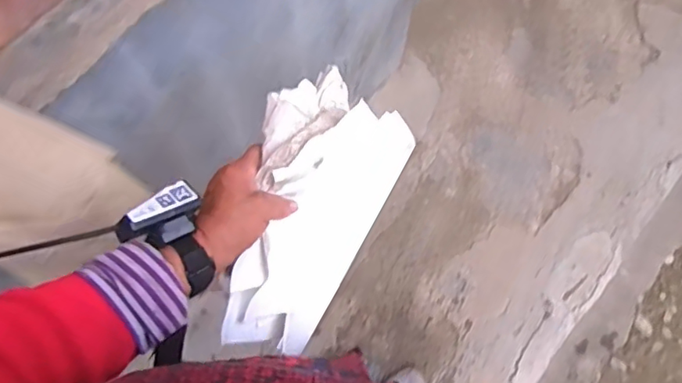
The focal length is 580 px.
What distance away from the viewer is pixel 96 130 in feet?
2.036

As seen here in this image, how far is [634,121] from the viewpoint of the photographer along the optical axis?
1416 millimetres

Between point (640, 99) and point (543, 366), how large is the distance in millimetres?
702

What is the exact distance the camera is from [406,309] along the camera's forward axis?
4.280 ft

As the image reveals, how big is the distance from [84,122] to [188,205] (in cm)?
19.9

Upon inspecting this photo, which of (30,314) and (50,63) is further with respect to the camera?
(50,63)

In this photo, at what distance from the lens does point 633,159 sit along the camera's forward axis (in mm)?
1387

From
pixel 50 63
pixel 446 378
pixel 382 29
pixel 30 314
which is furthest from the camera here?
pixel 446 378

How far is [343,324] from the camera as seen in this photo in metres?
1.285

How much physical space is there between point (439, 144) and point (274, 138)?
933mm

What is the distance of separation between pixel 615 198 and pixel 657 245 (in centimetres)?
24.8

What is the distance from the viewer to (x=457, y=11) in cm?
146.5

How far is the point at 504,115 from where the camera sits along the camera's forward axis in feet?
4.692

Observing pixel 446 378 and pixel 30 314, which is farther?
pixel 446 378

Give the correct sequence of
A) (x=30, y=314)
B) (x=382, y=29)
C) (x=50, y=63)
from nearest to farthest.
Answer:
1. (x=30, y=314)
2. (x=50, y=63)
3. (x=382, y=29)

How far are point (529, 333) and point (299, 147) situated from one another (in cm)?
95.4

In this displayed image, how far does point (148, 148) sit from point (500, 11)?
3.543ft

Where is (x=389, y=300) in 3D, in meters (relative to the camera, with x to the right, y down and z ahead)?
(0.109, 0.248, 1.308)

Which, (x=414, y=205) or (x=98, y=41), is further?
(x=414, y=205)

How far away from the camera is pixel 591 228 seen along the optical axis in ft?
4.398

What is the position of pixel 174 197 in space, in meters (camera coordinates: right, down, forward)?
(-0.140, 0.005, 0.487)

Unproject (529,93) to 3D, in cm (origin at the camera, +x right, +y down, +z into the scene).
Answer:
(47.1, -24.6, 144.2)

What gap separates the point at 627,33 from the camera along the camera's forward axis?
1494mm
